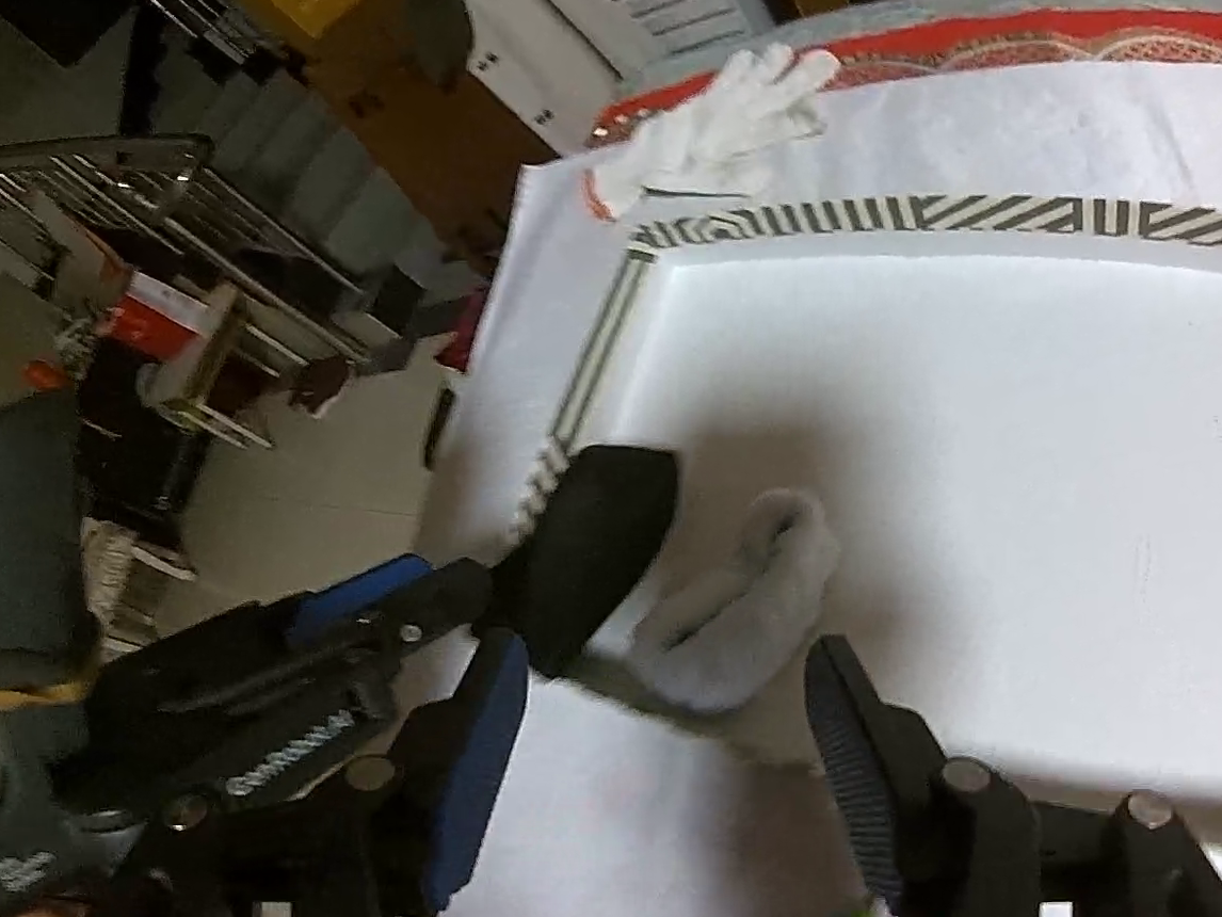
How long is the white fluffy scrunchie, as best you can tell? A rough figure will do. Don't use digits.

three inches

